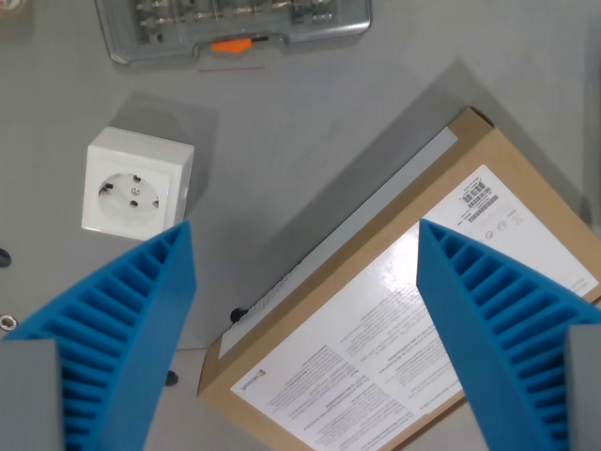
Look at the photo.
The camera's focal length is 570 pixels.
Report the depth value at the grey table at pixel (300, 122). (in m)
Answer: 0.41m
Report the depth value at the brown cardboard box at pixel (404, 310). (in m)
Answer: 0.40m
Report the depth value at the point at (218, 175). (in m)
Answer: 0.42m
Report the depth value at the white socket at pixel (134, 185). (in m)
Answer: 0.39m
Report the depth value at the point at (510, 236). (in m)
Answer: 0.38m
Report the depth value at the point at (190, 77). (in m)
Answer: 0.39m
